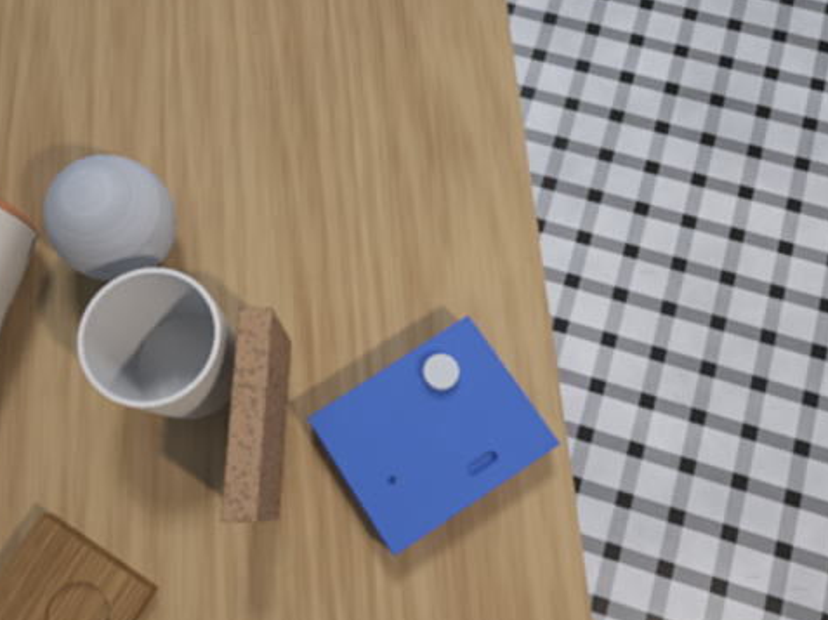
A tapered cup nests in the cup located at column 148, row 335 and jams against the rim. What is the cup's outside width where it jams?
6.2 cm
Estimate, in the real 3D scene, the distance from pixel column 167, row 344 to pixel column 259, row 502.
12.2 cm
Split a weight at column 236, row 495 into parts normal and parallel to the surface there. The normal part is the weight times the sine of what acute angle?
90°
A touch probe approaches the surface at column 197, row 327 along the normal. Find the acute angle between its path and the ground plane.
90°
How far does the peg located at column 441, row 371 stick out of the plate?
0.6 cm
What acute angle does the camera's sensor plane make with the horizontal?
17°
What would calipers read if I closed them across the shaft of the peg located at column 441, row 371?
1.8 cm
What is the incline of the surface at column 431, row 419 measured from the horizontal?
0°
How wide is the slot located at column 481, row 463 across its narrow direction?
0.7 cm
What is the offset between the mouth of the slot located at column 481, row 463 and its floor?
0.4 cm
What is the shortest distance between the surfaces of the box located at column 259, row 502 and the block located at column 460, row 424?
1.4 cm
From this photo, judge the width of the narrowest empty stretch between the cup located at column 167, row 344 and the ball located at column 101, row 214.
1.7 cm
